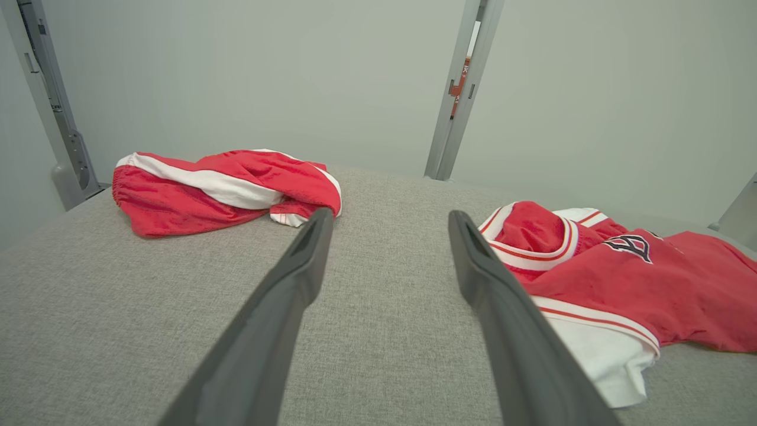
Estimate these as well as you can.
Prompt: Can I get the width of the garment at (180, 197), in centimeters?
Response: Roughly 8.0 cm.

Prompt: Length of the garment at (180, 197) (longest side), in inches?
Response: Roughly 9.0 in.

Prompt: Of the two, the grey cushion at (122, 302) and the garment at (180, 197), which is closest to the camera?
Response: The grey cushion.

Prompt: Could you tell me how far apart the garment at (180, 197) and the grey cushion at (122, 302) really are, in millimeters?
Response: Roughly 109 mm.

